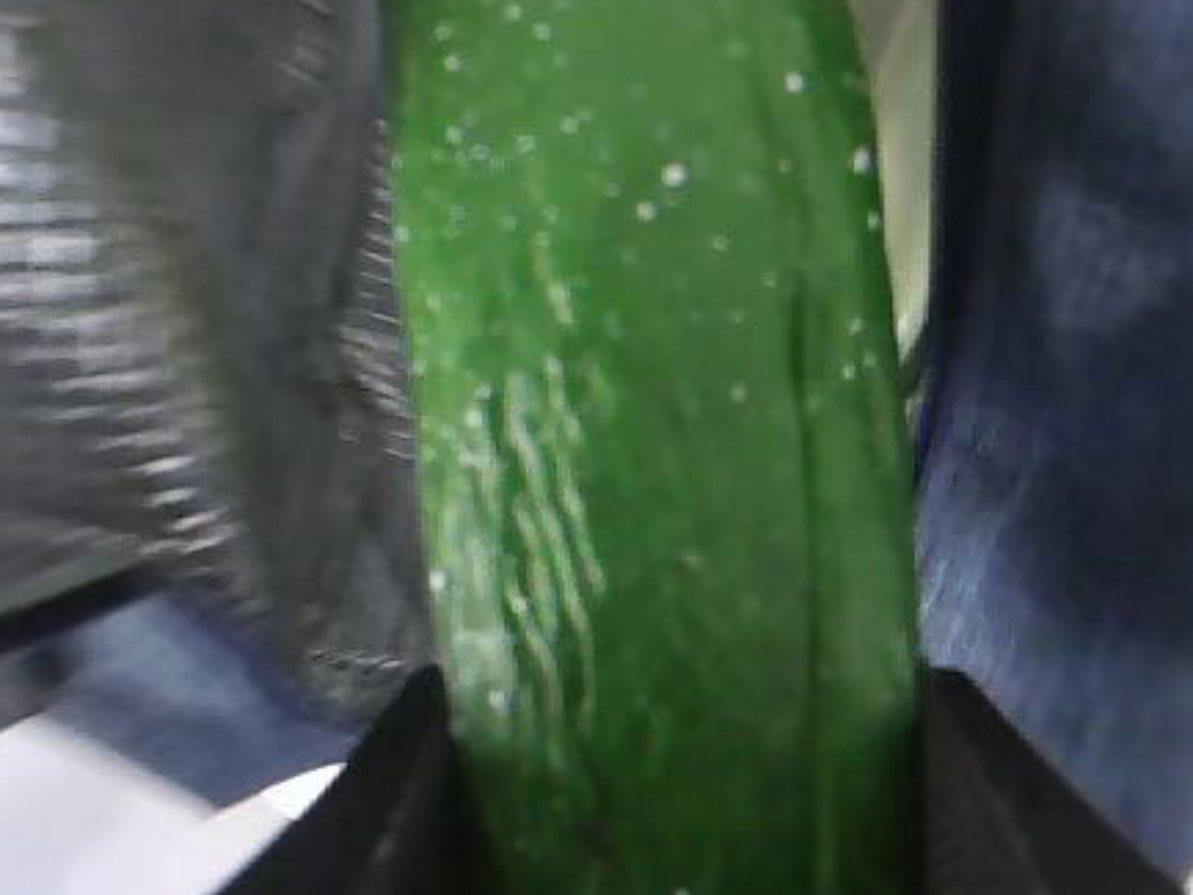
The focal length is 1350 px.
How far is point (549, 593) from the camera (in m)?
0.09
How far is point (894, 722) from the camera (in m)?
0.10
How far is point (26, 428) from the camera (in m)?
0.16
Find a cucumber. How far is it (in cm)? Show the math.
Pixel: (651, 307)
Endpoints: (427, 531), (910, 486)
Size in the image = √((910 − 427)² + (531 − 486)²) = 485 px
Actual size ≈ 3.5 cm
Depth = focal length × actual size ÷ size in the image = 1350 × 3.5 ÷ 485 = 9.7 cm
